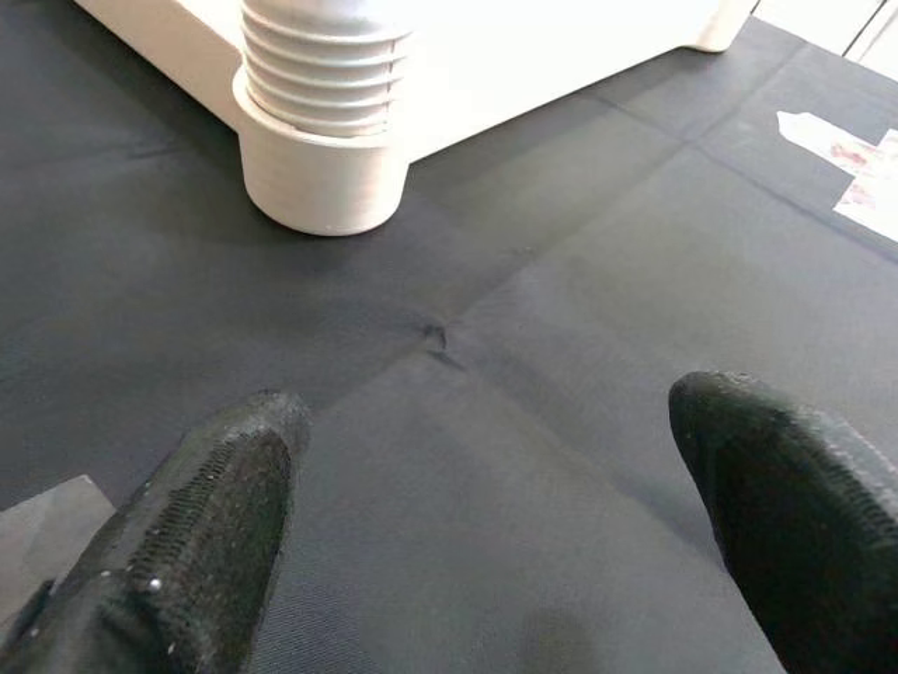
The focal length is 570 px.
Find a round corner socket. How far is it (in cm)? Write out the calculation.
Position in the image: (326, 186)
Endpoints: (239, 136), (397, 205)
Size in pixels = √((397 − 239)² + (205 − 136)²) = 172 px
Real size ≈ 6.1 cm
Depth = focal length × real size ÷ size in pixels = 570 × 6.1 ÷ 172 = 20.2 cm
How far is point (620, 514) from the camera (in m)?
0.17
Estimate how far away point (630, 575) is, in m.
0.16
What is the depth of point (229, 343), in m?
0.18
